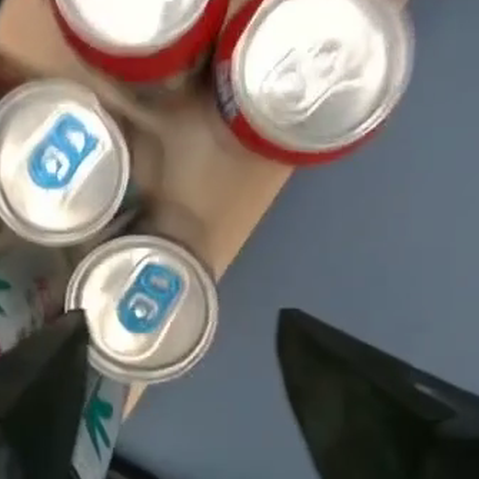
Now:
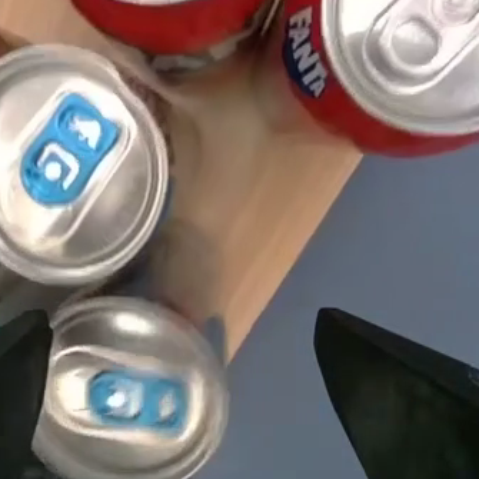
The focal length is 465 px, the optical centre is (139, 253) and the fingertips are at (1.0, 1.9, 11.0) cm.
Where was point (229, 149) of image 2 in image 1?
[187, 153]
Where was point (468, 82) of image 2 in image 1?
[329, 116]
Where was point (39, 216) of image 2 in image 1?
[39, 196]
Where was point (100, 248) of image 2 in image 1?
[82, 219]
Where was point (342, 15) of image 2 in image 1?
[245, 68]
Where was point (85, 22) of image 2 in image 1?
[72, 54]
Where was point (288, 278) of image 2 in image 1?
[243, 248]
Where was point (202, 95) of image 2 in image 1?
[167, 114]
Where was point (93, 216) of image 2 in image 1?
[78, 198]
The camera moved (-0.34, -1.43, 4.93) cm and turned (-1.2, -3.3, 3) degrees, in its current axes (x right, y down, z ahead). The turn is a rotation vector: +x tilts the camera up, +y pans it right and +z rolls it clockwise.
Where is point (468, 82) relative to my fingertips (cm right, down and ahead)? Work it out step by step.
In image 1: (329, 116)
Lens distortion: small
With the camera's turn undone = (329, 116) rotated by (1.2, 3.3, -3) degrees = (354, 91)
Parallax in x = 354 - 468 = -114 px
Pixels from centre = 354 - 139 = 215 px
Depth = (focal length * move right - pixels from centre * move ahead) / parallax = (465 * (-0.34) - 215 * 4.93) / (-114) = (-158.1 - 1059.95) / (-114) = -1218.05 / (-114) = 10.7 cm
Right of the camera = (x - centre x) * depth / focal length = (468 - 139) * 10.7 / 465 = 7.6 cm
Down from the camera = (y - centre y) * depth / focal length = (82 - 253) * 10.7 / 465 = -3.9 cm
Offset = (right, down, depth) - fingertips = (7.6, -3.9, 10.7) - (1.0, 1.9, 11.0) = (6.6, -5.8, -0.3) cm
Would the fingertips close on that exact spot? no
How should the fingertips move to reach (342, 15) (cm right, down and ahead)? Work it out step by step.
In image 1: (245, 68)
Lens distortion: small
With the camera's turn undone = (245, 68) rotated by (1.2, 3.3, -3) degrees = (264, 48)
Parallax in x = 264 - 342 = -78 px
Pixels from centre = 264 - 139 = 125 px
Depth = (focal length * move right - pixels from centre * move ahead) / parallax = (465 * (-0.34) - 125 * 4.93) / (-78) = (-158.1 - 616.25) / (-78) = -774.35 / (-78) = 9.9 cm
Right of the camera = (x - centre x) * depth / focal length = (342 - 139) * 9.9 / 465 = 4.3 cm
Down from the camera = (y - centre y) * depth / focal length = (15 - 253) * 9.9 / 465 = -5.1 cm
Offset = (right, down, depth) - fingertips = (4.3, -5.1, 9.9) - (1.0, 1.9, 11.0) = (3.3, -7.0, -1.1) cm
Would the fingertips close on that exact spot? no
